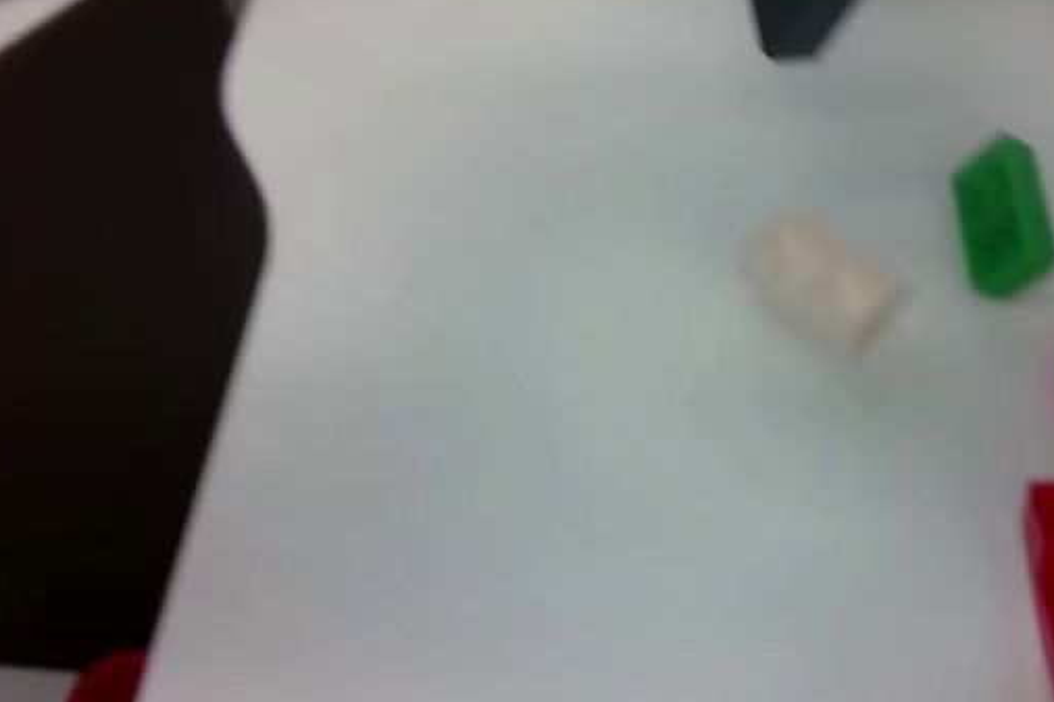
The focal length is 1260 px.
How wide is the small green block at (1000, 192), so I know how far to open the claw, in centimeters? 1.8 centimeters
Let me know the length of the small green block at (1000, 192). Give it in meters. 0.033 meters
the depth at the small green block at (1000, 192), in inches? 10.5 inches
